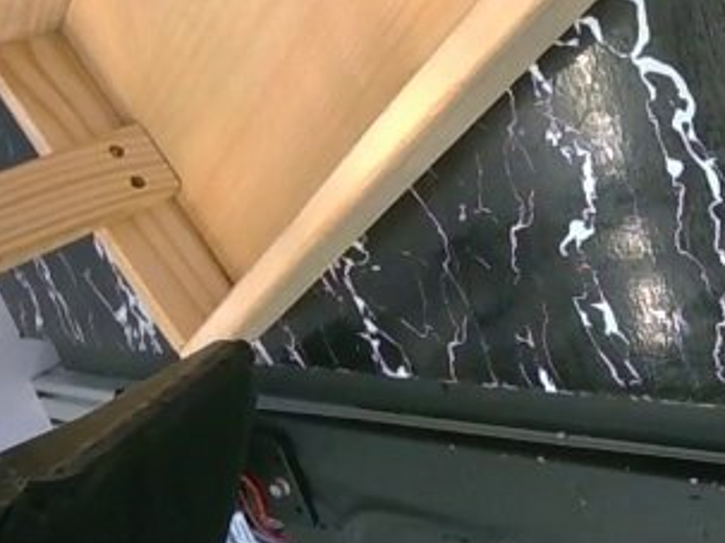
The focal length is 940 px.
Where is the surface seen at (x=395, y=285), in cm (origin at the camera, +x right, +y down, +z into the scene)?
(1.8, 0.7, 47.7)

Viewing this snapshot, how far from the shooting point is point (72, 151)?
1.807ft

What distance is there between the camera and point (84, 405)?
86.5 cm

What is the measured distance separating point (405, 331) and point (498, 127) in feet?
0.47

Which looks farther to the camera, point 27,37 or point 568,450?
point 27,37

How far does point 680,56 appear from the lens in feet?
1.00

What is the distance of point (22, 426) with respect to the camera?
0.94 meters

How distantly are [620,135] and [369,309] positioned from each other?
200mm

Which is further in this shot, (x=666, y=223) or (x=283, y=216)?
(x=283, y=216)

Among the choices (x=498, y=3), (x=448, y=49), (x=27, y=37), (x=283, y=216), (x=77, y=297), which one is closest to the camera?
(x=498, y=3)

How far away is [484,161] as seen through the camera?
395mm

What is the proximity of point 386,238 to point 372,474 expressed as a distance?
0.17 m

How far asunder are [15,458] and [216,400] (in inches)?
1.44

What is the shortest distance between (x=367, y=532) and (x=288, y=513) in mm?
78

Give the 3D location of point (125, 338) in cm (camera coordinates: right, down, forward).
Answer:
(-17.4, 5.0, 74.6)

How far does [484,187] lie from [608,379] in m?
0.10

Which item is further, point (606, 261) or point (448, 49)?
point (606, 261)

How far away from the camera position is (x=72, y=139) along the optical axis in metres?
0.57

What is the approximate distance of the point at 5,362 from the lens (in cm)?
93.3

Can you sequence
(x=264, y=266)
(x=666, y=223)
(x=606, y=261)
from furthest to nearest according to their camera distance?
(x=264, y=266) > (x=606, y=261) > (x=666, y=223)

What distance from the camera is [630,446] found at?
40.7cm

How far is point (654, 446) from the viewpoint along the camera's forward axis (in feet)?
1.30

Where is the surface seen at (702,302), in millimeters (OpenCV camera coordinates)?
(129, 12, 344)
